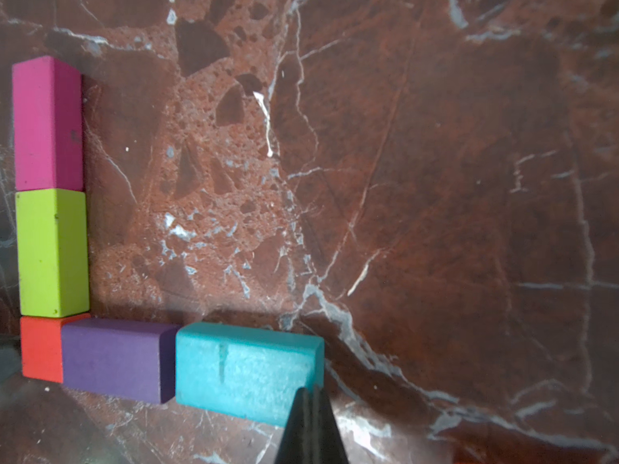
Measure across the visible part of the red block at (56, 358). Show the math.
Physical size ~ 3.0 cm
Endpoints: (55, 318), (58, 382)
Apparent size = sqrt((58 - 55)**2 + (382 - 318)**2) = 64 px
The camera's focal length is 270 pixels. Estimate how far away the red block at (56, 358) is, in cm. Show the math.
Depth = focal length * physical size / apparent size = 270 * 3.0 / 64 = 12.7 cm
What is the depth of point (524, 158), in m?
0.090
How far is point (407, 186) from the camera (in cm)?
10.0
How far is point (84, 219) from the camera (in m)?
0.145
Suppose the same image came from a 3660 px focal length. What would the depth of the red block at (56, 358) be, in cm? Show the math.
Depth = focal length * physical size / apparent size = 3660 * 3.0 / 64 = 171.6 cm
